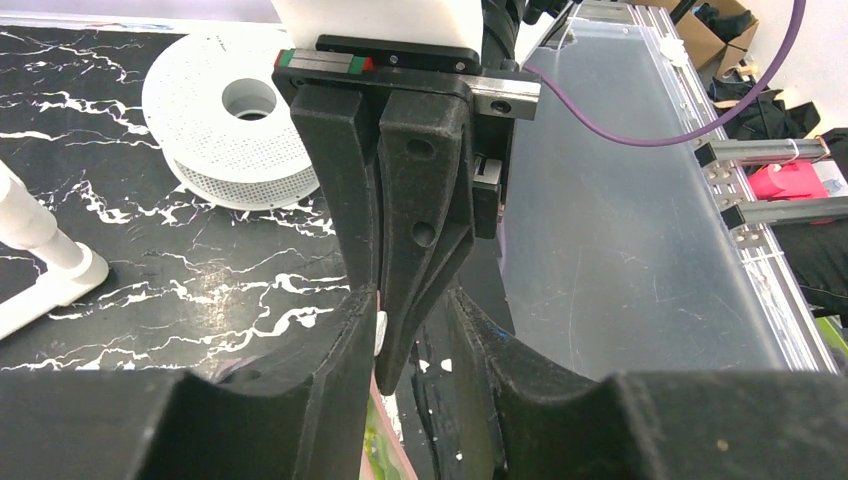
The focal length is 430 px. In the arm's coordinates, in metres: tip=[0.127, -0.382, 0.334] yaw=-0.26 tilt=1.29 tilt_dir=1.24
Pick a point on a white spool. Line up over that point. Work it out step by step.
White spool: at (234, 120)
Going straight down, the gripper lands at: (404, 301)
Offset right in the picture: about -0.124 m
Offset up in the picture: about 0.242 m
Picture right, in the arm's axes = (cos(yaw), sin(yaw)) = (cos(-0.26), sin(-0.26)) = (0.966, -0.257)
Picture up, in the arm's axes = (-sin(yaw), cos(yaw)) = (0.257, 0.966)
Move = offset right * picture right + offset up * picture up = -0.124 * (0.966, -0.257) + 0.242 * (0.257, 0.966) = (-0.058, 0.266) m
Goal = tip + move = (0.127, -0.382) + (-0.058, 0.266) = (0.069, -0.116) m
Distance to move = sqrt((-0.058)^2 + 0.266^2) = 0.272 m
Lined up before moving (within 0.02 m)? 0.272 >= 0.02, so no
